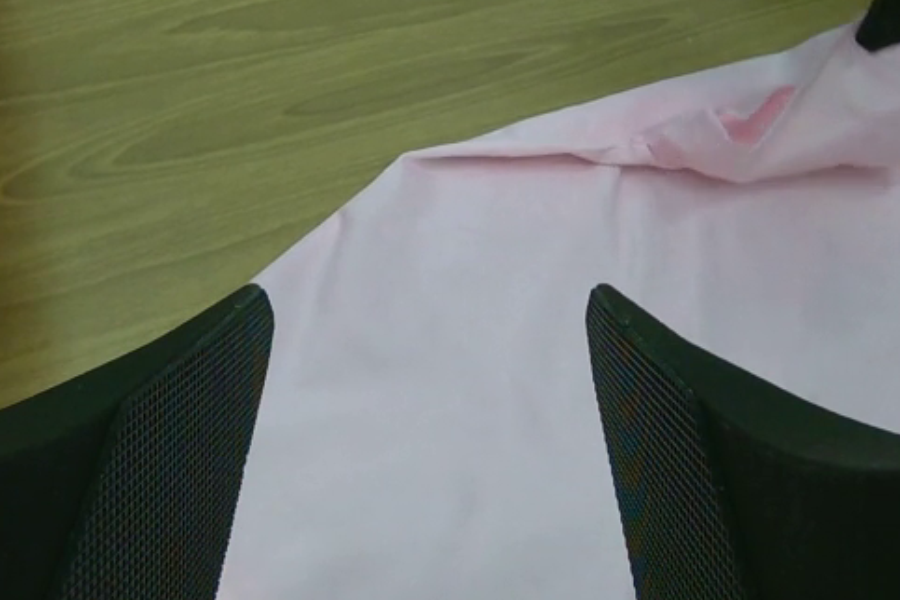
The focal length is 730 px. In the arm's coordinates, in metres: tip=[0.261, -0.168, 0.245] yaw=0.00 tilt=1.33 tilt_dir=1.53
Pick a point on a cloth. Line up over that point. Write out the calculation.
Cloth: at (805, 204)
Going straight down, the gripper lands at: (371, 454)
Gap right in the picture ≈ 0.257 m
Gap up in the picture ≈ 0.150 m
Picture right, in the arm's axes = (cos(yaw), sin(yaw)) = (cos(0.00), sin(0.00)) = (1.000, 0.000)
Picture up, in the arm's axes = (-sin(yaw), cos(yaw)) = (0.000, 1.000)
Move = gap right × picture right + gap up × picture up = 0.257 × (1.000, 0.000) + 0.150 × (0.000, 1.000) = (0.257, 0.150) m
Goal = tip + move = (0.261, -0.168) + (0.257, 0.150) = (0.518, -0.018) m
Length of the move = √(0.257² + 0.150²) = 0.298 m
Lined up before the move (within 0.02 m)? 0.298 ≥ 0.02, so no
